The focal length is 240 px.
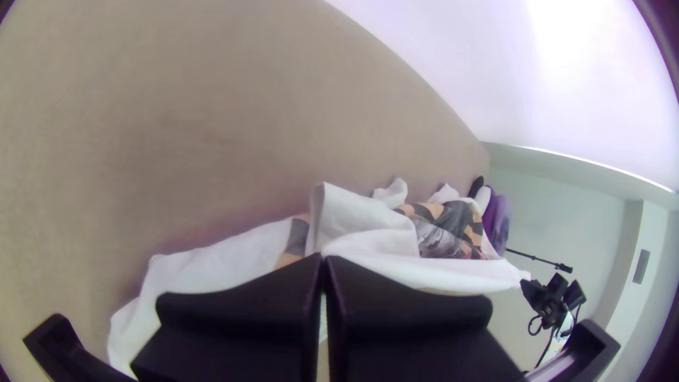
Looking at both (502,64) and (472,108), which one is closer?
(502,64)

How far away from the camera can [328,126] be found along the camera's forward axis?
206 mm

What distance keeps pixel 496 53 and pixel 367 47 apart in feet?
0.998

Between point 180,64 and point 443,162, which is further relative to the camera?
point 443,162

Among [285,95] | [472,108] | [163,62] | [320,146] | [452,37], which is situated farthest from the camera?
[472,108]

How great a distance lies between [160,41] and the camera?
0.337 feet

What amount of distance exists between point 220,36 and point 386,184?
9.09 inches

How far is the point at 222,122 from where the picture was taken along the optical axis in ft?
0.478

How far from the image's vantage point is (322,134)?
203 mm

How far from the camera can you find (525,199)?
1.490 meters

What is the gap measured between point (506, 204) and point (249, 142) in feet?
2.147

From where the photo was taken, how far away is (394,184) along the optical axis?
0.283 m

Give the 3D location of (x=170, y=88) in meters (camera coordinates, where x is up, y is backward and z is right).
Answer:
(0.065, -0.117, -0.093)

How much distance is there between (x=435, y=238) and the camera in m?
0.278

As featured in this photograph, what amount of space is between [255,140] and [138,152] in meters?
0.082

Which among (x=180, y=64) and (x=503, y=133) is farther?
(x=503, y=133)

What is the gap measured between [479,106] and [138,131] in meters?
0.755

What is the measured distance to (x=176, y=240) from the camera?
0.137 metres

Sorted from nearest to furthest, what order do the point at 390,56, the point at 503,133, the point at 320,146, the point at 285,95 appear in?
the point at 285,95 → the point at 320,146 → the point at 390,56 → the point at 503,133

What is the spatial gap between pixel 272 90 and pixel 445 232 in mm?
266

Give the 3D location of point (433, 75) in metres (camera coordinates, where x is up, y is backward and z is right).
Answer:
(0.275, -0.467, 0.255)

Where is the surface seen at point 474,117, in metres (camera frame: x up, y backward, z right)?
(0.255, -0.657, 0.499)

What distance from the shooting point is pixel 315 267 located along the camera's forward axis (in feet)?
0.250
